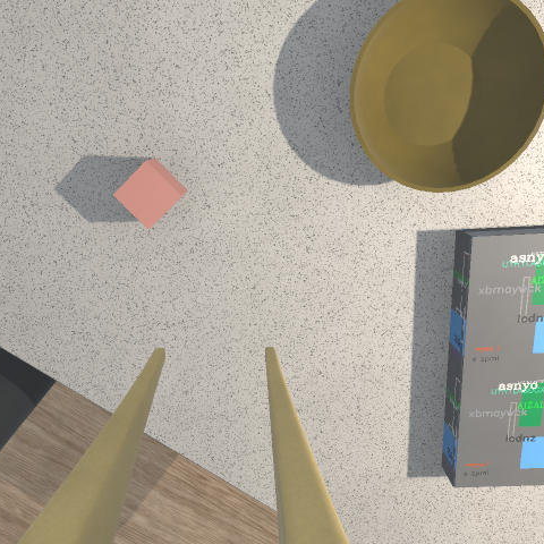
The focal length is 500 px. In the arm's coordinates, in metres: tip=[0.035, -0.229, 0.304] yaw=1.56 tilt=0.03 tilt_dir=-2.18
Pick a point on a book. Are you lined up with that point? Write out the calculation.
Book: at (526, 357)
Where the gripper would land: (239, 225)
Offset right in the picture ~ 0.211 m
Offset up in the picture ~ -0.094 m
Picture right, in the arm's axes = (cos(yaw), sin(yaw)) = (cos(1.56), sin(1.56)) = (0.011, 1.000)
Picture up, in the arm's axes = (-sin(yaw), cos(yaw)) = (-1.000, 0.011)
Move = offset right * picture right + offset up * picture up = 0.211 * (0.011, 1.000) + (-0.094) * (-1.000, 0.011) = (0.096, 0.210) m
New position = tip + move = (0.035, -0.229) + (0.096, 0.210) = (0.131, -0.019) m
Distance to move = sqrt(0.096**2 + 0.210**2) = 0.231 m
Lined up (within 0.02 m)? 0.231 >= 0.02, so no
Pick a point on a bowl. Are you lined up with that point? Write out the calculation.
Bowl: at (450, 91)
Where the gripper would land: (239, 225)
Offset right in the picture ~ 0.145 m
Offset up in the picture ~ 0.094 m
Picture right, in the arm's axes = (cos(yaw), sin(yaw)) = (cos(1.56), sin(1.56)) = (0.011, 1.000)
Picture up, in the arm's axes = (-sin(yaw), cos(yaw)) = (-1.000, 0.011)
Move = offset right * picture right + offset up * picture up = 0.145 * (0.011, 1.000) + 0.094 * (-1.000, 0.011) = (-0.092, 0.146) m
New position = tip + move = (0.035, -0.229) + (-0.092, 0.146) = (-0.057, -0.083) m
Distance to move = sqrt((-0.092)**2 + 0.146**2) = 0.173 m
Lined up (within 0.02 m)? 0.173 >= 0.02, so no
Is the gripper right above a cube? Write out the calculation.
Cube: at (150, 193)
Where the gripper would land: (239, 225)
Offset right in the picture ~ -0.058 m
Offset up in the picture ~ 0.029 m
Picture right, in the arm's axes = (cos(yaw), sin(yaw)) = (cos(1.56), sin(1.56)) = (0.011, 1.000)
Picture up, in the arm's axes = (-sin(yaw), cos(yaw)) = (-1.000, 0.011)
Move = offset right * picture right + offset up * picture up = -0.058 * (0.011, 1.000) + 0.029 * (-1.000, 0.011) = (-0.030, -0.058) m
New position = tip + move = (0.035, -0.229) + (-0.030, -0.058) = (0.005, -0.287) m
Distance to move = sqrt((-0.030)**2 + (-0.058)**2) = 0.065 m
Lined up (within 0.02 m)? 0.065 >= 0.02, so no
